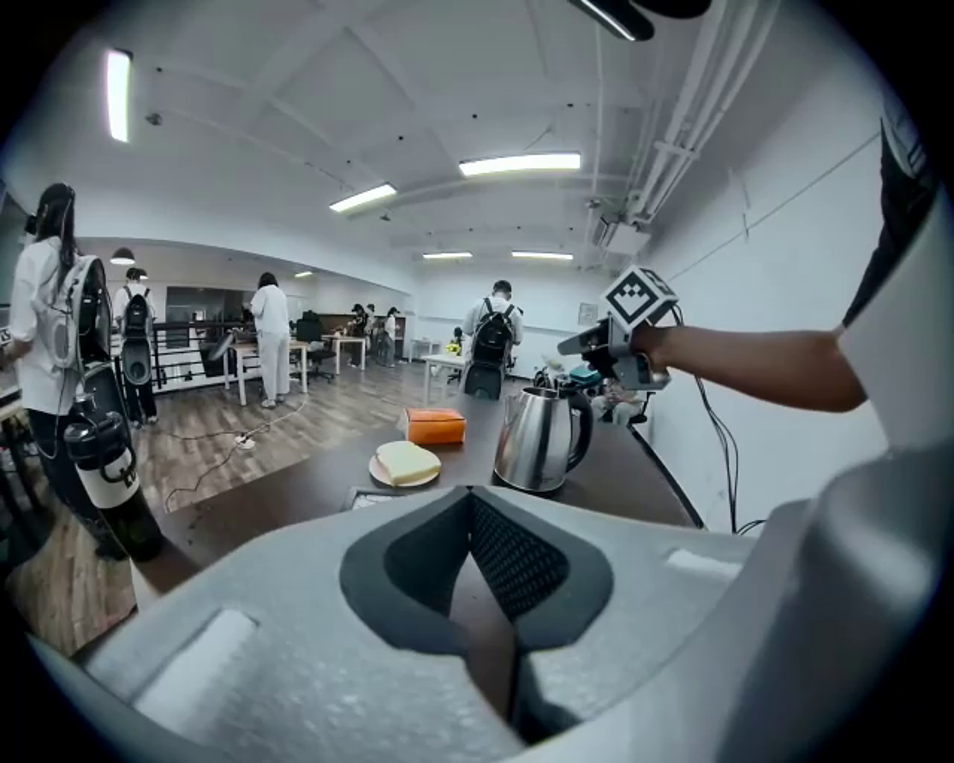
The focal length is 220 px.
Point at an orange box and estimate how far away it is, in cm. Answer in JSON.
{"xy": [422, 425], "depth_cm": 55.4}
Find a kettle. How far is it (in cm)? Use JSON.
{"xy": [534, 456], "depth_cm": 40.1}
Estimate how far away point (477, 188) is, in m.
2.505
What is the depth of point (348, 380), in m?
3.470
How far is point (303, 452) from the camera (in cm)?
146.4
